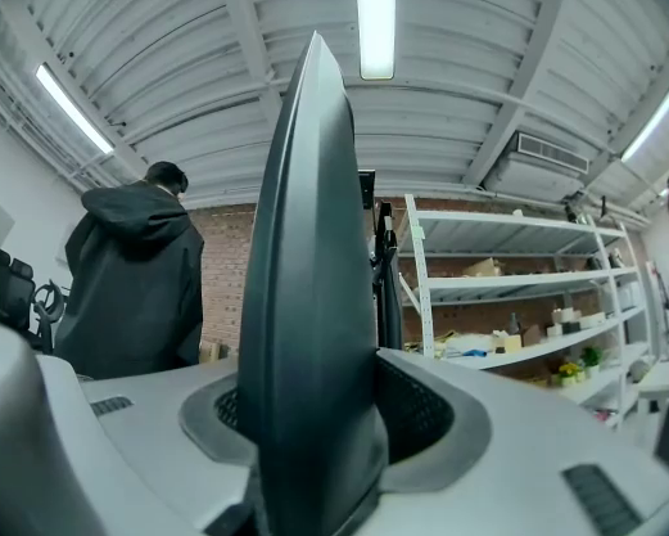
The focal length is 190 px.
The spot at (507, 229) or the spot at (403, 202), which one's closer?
The spot at (507, 229).

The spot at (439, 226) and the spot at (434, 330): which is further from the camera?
The spot at (434, 330).

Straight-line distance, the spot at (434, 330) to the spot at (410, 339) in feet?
~0.7 feet.

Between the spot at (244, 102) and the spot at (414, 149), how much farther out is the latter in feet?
~1.5 feet.

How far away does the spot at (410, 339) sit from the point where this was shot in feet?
~4.8 feet.

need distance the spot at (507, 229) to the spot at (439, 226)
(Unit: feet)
~1.9 feet.

